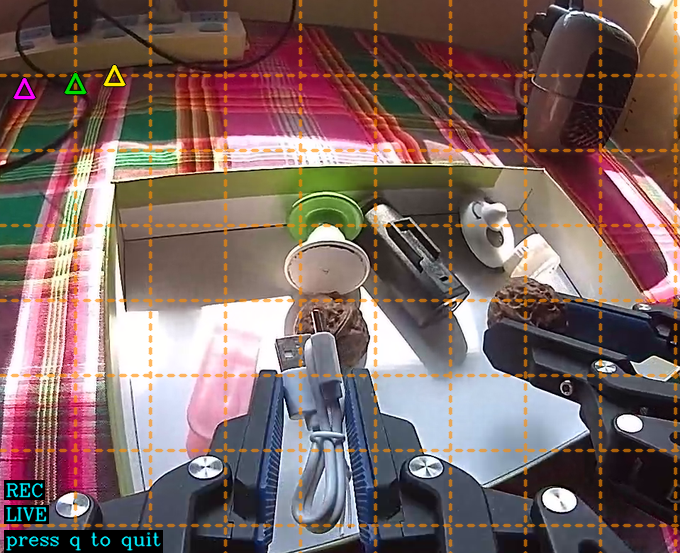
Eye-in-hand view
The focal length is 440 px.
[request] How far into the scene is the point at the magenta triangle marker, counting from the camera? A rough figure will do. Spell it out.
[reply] twenty-six centimetres
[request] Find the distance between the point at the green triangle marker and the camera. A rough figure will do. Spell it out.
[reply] twenty-seven centimetres
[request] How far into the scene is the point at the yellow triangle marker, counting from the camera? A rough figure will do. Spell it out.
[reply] twenty-nine centimetres
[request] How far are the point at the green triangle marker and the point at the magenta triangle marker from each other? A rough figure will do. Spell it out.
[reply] five centimetres
